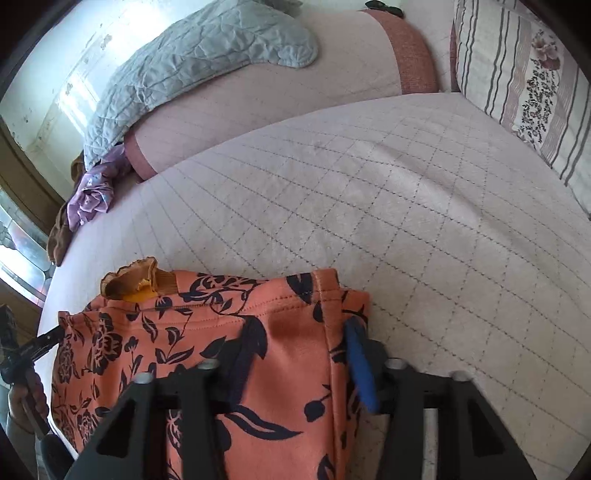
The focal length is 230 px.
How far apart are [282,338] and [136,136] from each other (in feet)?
1.879

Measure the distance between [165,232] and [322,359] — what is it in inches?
9.31

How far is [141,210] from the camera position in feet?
1.029

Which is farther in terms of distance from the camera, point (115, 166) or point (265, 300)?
point (115, 166)

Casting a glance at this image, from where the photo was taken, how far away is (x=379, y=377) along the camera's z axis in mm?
73

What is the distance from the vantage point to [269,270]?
0.523 feet

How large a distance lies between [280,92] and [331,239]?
1.162 feet

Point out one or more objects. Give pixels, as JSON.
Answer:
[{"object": "striped pillow", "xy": [528, 81]}]

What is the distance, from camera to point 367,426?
0.298ft

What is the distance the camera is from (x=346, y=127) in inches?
9.86

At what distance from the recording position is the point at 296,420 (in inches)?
3.33

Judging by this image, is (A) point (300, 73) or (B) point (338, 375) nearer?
(B) point (338, 375)

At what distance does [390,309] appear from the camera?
119 millimetres

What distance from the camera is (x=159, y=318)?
15.7 cm

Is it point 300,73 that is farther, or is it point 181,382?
point 300,73

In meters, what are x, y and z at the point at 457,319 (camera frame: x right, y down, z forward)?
(0.089, 0.038, 0.100)

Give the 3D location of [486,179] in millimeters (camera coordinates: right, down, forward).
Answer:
(168, -65, 143)

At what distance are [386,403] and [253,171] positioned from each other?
0.823 feet
